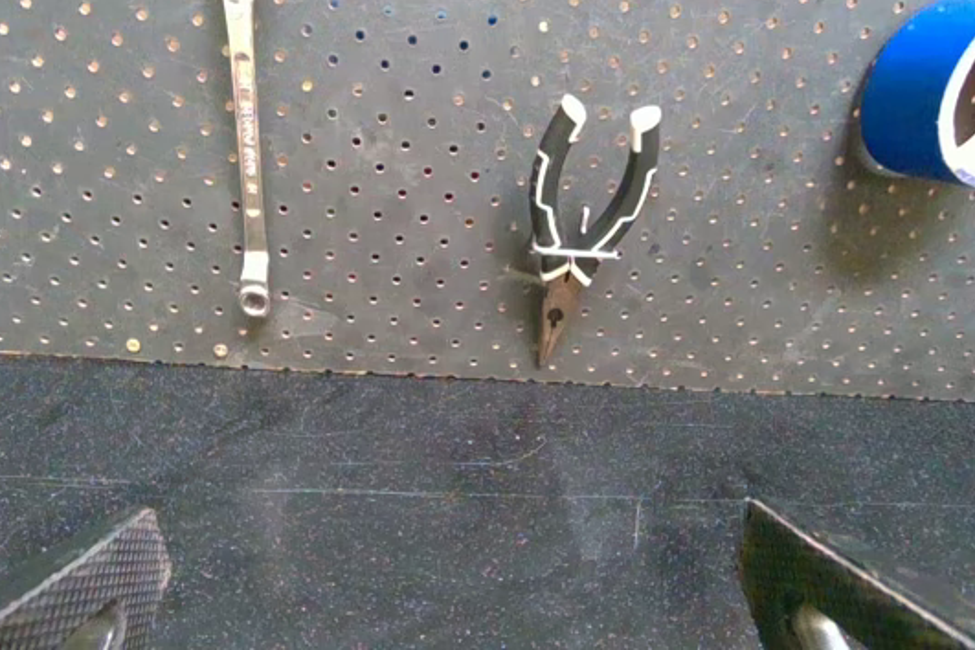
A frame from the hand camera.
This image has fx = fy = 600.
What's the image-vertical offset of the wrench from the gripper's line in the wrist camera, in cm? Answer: up: 0.8
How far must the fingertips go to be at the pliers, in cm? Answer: 23.6
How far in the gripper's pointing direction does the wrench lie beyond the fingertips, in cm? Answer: 23.6
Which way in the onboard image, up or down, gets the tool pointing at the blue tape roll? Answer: up
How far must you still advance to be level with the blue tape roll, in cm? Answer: 25.5
